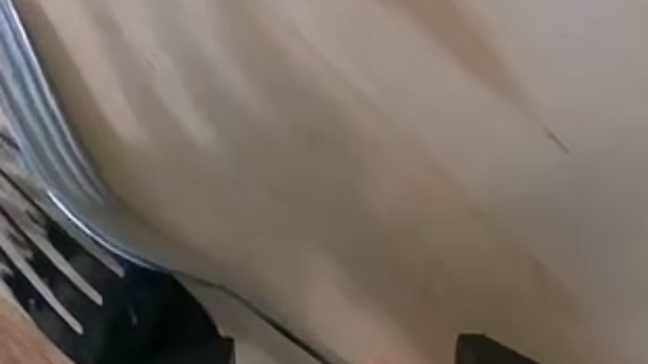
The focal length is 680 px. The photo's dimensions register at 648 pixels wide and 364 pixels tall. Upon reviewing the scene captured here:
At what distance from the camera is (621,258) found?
0.393 ft

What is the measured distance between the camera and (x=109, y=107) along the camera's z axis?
0.411 ft

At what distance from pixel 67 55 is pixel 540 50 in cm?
8.4

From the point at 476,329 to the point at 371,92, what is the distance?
4.7 cm

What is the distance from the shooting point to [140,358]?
0.402 feet

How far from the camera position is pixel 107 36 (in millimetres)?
125

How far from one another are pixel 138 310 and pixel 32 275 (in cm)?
2.2

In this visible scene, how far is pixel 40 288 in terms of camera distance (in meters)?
0.124

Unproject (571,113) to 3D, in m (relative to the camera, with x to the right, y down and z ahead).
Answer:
(0.042, -0.011, 0.120)

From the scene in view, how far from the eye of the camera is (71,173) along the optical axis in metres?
0.124

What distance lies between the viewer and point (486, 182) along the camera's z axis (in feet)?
0.397

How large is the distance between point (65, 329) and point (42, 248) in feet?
0.052

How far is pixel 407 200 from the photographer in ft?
0.401

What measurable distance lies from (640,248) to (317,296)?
0.188 ft

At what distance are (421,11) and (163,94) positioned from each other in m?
0.048

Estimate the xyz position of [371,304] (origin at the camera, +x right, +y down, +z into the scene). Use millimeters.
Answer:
(9, 23, 123)

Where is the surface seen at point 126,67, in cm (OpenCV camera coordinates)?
(-3.6, -2.1, 12.5)

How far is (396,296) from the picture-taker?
12.3cm
